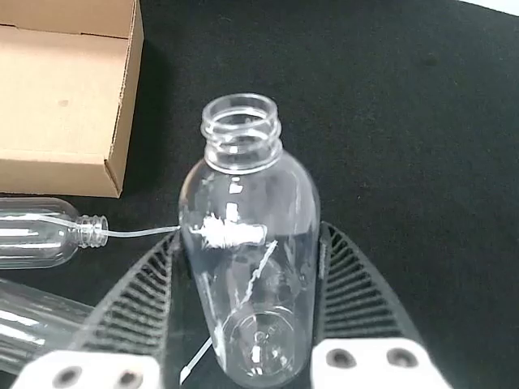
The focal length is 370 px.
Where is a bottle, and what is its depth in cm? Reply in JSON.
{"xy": [249, 200], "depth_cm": 10.8}
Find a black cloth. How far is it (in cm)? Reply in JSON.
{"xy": [395, 92], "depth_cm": 33.5}
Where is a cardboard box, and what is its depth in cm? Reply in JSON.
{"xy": [70, 52], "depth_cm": 31.4}
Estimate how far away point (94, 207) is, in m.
0.26
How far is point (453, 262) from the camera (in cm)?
27.1
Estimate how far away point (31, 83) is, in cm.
29.5
